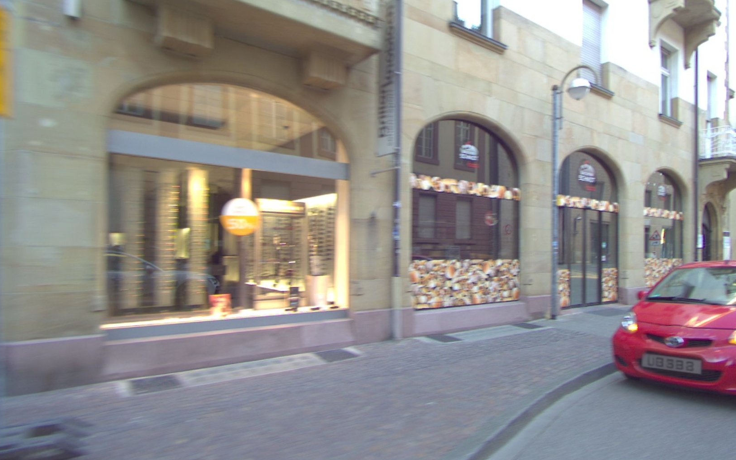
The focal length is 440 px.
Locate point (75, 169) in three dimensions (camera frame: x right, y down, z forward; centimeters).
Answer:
(-296, -59, 464)

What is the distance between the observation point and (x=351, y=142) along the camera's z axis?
657 centimetres

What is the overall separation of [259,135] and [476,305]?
5331 mm

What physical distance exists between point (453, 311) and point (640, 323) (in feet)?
10.9

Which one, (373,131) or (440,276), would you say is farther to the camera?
(440,276)

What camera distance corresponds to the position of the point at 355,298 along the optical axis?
259 inches

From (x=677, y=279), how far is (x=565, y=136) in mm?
4345

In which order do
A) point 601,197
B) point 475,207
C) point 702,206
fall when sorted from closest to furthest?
point 601,197 → point 702,206 → point 475,207

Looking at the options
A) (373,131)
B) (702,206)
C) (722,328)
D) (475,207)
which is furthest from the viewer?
(475,207)

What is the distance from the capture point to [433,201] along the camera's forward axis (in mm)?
23312

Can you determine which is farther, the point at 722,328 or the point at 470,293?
the point at 470,293

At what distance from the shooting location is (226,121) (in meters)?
7.94

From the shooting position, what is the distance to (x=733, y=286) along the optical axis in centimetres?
681

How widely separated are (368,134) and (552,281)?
5358 millimetres

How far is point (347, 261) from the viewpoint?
6.61 m

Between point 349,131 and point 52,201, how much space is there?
3.66 metres

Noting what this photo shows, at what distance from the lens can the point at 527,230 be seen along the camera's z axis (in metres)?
8.92

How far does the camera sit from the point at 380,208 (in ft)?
22.4

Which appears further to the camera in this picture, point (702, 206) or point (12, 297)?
point (702, 206)

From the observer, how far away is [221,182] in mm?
15889

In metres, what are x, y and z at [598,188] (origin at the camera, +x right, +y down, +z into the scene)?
(6.21, -1.09, 11.71)

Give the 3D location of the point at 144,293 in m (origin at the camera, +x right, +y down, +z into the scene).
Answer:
(-10.21, 2.80, 20.74)

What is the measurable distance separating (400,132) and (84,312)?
15.7 ft
